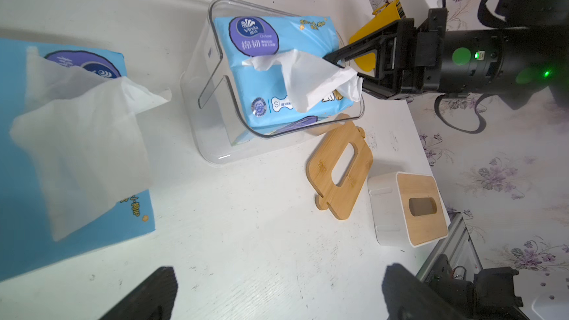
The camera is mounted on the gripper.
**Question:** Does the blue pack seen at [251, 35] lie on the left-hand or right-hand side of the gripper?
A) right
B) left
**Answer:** B

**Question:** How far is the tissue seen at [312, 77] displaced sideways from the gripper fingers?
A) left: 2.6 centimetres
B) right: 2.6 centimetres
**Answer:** B

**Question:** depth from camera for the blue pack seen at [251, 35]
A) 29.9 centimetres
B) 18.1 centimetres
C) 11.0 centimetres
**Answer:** B

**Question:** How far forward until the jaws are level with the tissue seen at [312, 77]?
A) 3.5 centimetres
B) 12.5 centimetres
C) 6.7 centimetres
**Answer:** B

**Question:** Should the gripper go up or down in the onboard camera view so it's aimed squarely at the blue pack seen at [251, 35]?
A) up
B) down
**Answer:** A

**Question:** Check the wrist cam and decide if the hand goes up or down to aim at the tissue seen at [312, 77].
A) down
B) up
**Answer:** B

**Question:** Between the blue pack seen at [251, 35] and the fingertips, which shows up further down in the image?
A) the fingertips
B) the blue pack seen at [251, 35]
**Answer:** A

